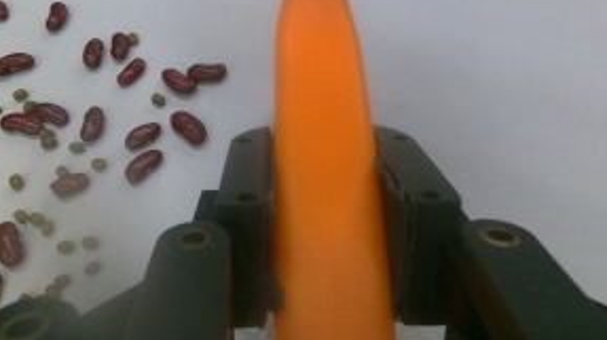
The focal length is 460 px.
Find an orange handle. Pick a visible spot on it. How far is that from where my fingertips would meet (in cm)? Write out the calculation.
Where the fingertips would meet: at (312, 165), depth: about 11.2 cm
Orange handle: at (335, 334), depth: about 7.5 cm
Forward = object depth - fingertip depth = 7.5 - 11.2 = -3.7 cm
Right of the fingertips: about 0.1 cm
Down from the fingertips: about 2.6 cm
Distance = sqrt(forward^2 + right^2 + down^2) = sqrt((-3.7)^2 + 0.1^2 + 2.6^2) = 4.5 cm
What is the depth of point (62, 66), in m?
0.19
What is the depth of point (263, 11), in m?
0.21
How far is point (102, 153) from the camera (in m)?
0.17
